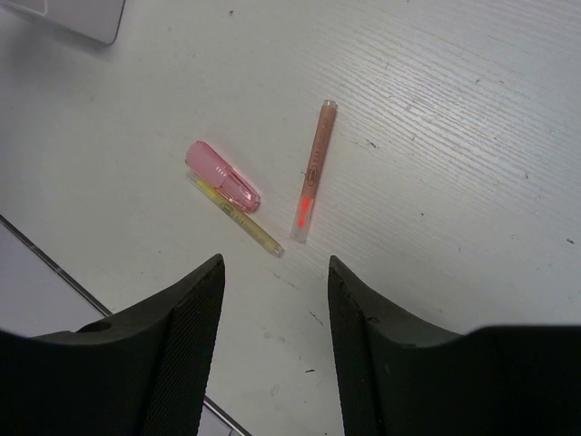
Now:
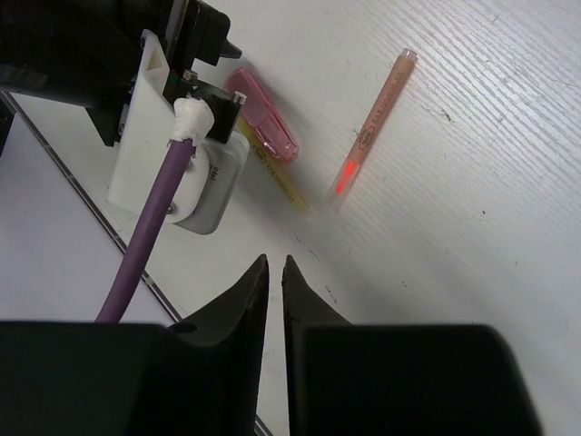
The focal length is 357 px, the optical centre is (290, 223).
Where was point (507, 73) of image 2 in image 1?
[408, 102]
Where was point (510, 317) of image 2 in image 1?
[469, 297]
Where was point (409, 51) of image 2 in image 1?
[329, 101]
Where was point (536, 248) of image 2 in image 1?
[471, 233]
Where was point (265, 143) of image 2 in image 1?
[230, 199]
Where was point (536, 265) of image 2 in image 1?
[475, 247]
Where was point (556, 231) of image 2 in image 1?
[481, 215]
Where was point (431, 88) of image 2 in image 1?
[354, 125]
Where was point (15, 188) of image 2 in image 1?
[5, 293]
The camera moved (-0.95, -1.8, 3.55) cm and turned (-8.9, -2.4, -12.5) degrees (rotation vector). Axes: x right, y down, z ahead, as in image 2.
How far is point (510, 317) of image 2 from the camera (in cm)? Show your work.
In image 1: (469, 297)
Lens distortion: small
Corrected for the turn = (469, 297) rotated by (8.9, 2.4, 12.5) degrees = (468, 280)
Disparity in x = 468 - 510 = -42 px
Pixels from centre = 468 - 290 = 178 px
Depth = (focal length · move right - pixels from centre · move ahead) / disparity = (357 · (-0.95) - 178 · 3.55) / (-42) = (-339.15 - 631.9) / (-42) = -971.05 / (-42) = 23.1 cm
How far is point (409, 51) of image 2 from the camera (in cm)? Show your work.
In image 1: (329, 101)
Lens distortion: small
Corrected for the turn = (329, 101) rotated by (8.9, 2.4, 12.5) degrees = (381, 49)
Disparity in x = 381 - 409 = -28 px
Pixels from centre = 381 - 290 = 91 px
Depth = (focal length · move right - pixels from centre · move ahead) / disparity = (357 · (-0.95) - 91 · 3.55) / (-28) = (-339.15 - 323.05) / (-28) = -662.2 / (-28) = 23.7 cm
